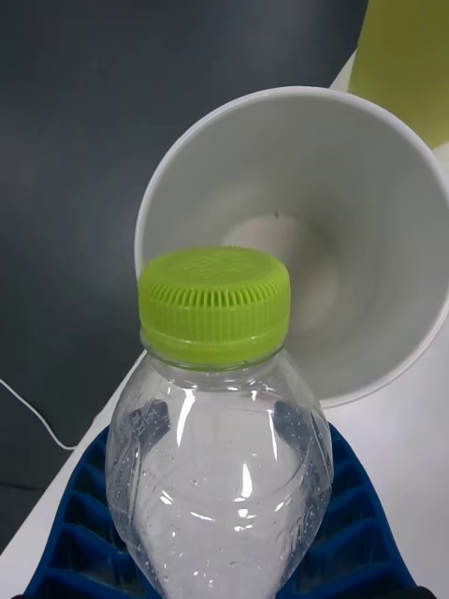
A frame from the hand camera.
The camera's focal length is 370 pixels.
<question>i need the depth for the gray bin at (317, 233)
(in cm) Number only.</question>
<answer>45.2</answer>
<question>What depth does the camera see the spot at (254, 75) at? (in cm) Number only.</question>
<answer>112.2</answer>
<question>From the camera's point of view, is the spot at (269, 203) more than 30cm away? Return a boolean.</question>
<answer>true</answer>
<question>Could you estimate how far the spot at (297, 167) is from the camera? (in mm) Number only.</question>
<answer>331</answer>
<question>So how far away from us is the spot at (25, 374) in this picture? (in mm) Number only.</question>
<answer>1301</answer>
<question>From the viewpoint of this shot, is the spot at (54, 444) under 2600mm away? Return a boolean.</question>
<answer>true</answer>
